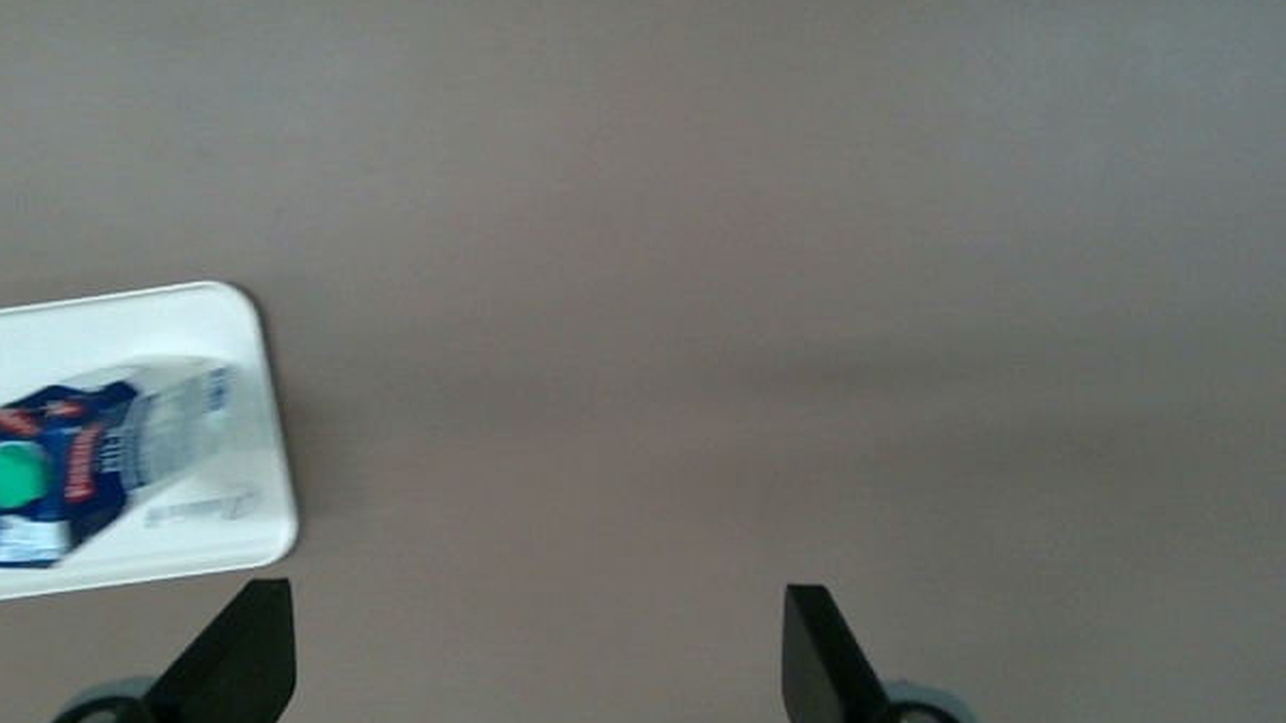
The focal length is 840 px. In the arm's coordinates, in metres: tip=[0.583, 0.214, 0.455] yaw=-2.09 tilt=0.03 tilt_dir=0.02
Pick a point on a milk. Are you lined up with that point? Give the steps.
Milk: pixel (39, 472)
Where the gripper would land: (590, 325)
Error right in the image ≈ -0.288 m
Error up in the image ≈ -0.050 m
Image right, in the arm's axes = (cos(yaw), sin(yaw)) = (cos(-2.09), sin(-2.09)) = (-0.496, -0.868)
Image up, in the arm's axes = (-sin(yaw), cos(yaw)) = (0.868, -0.496)
Move = error right × image right + error up × image up = -0.288 × (-0.496, -0.868) + (-0.050) × (0.868, -0.496) = (0.099, 0.275) m
Goal = tip + move = (0.583, 0.214) + (0.099, 0.275) = (0.682, 0.489) m
Distance to move = √(0.099² + 0.275²) = 0.292 m
Lined up (within 0.02 m)? 0.292 ≥ 0.02, so no
